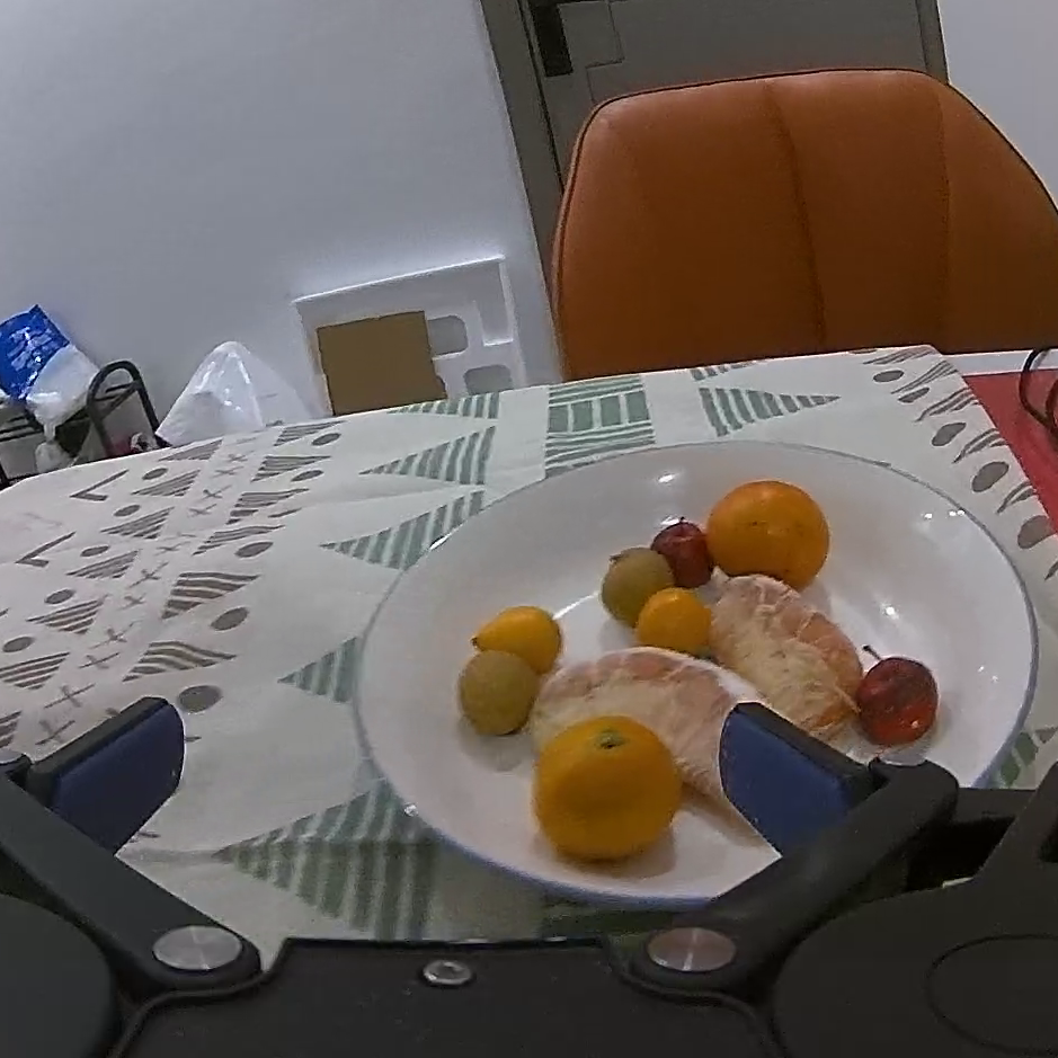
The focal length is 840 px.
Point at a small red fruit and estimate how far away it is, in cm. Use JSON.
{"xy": [683, 551], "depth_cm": 29.5}
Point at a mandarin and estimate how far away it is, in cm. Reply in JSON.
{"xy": [606, 788], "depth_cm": 19.9}
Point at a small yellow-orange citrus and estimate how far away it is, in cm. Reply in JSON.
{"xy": [674, 619], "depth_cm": 26.2}
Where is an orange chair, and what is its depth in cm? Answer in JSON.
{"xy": [818, 224], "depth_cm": 66.7}
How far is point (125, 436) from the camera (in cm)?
197.6
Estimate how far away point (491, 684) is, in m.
0.26
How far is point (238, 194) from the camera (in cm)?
169.7
